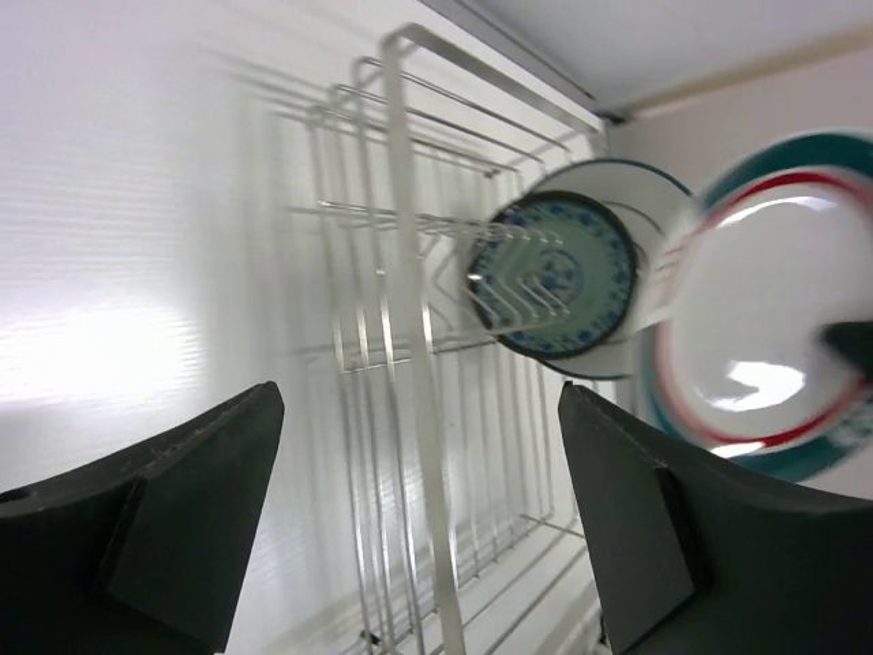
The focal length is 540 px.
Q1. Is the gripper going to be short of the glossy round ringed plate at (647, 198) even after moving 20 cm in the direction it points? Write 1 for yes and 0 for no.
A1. 1

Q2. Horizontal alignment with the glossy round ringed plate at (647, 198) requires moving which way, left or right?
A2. right

